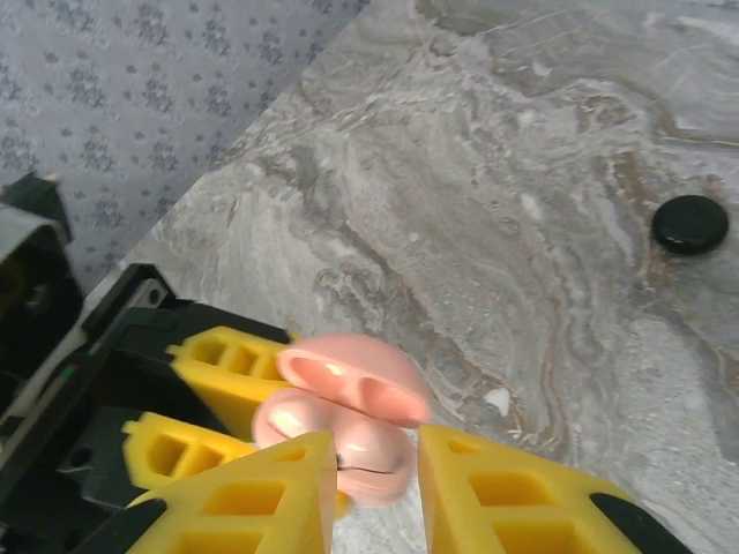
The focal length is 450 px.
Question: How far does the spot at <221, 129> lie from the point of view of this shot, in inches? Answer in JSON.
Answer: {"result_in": 27.7}

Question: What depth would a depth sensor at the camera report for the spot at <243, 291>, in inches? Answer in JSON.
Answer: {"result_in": 20.2}

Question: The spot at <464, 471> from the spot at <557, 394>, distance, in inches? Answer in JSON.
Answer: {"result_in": 11.6}

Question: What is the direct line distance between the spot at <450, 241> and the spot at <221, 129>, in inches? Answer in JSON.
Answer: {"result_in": 18.0}

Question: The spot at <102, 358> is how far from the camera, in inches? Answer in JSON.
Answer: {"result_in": 5.5}

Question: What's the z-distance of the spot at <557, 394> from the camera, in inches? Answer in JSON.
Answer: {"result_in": 13.1}

